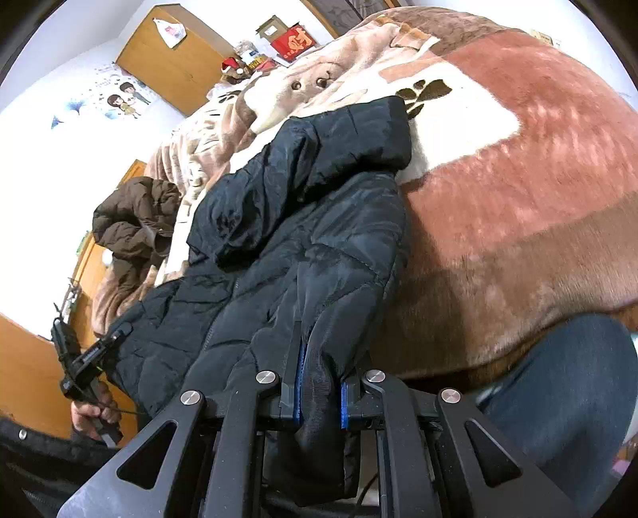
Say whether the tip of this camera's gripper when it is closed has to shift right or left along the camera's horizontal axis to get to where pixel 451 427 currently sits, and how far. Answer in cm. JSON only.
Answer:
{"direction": "right", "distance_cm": 3.6}

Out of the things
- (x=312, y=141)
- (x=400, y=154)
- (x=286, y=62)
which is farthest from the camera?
(x=286, y=62)

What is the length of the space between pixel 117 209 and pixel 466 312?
1.11 metres

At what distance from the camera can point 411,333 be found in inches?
7.50

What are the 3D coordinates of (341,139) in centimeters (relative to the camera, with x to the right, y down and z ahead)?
(3.0, -15.9, 27.5)

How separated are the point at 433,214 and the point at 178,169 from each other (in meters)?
1.04

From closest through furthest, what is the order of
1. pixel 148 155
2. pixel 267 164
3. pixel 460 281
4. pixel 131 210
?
pixel 460 281 < pixel 267 164 < pixel 131 210 < pixel 148 155

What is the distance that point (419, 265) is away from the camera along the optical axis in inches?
8.52

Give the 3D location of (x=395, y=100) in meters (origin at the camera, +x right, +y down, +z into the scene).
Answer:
(0.112, -0.239, 0.279)

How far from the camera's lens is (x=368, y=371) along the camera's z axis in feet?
0.27

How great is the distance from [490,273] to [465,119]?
22.7cm

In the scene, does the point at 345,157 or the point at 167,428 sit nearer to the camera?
the point at 167,428

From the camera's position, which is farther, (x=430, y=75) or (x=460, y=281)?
(x=430, y=75)

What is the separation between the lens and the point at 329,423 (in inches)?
2.69

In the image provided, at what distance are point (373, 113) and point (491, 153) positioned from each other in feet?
0.53

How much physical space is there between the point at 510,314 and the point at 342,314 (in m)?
0.15

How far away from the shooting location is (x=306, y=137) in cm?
28.6

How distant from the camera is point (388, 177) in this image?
239mm

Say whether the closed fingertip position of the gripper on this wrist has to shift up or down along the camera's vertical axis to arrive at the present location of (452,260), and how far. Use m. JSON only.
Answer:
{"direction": "up", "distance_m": 0.043}

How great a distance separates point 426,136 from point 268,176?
0.23m

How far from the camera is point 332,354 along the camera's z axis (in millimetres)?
85

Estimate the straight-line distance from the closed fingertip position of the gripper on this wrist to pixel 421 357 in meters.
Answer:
0.10

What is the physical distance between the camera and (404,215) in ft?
0.62

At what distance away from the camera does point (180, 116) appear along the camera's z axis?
196.7 centimetres

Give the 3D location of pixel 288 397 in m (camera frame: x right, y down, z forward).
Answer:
(-0.009, 0.041, 0.070)

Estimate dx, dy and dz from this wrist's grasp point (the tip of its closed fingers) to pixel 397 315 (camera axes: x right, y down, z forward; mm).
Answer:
(69, 6, 76)

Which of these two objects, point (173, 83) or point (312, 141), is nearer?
point (312, 141)
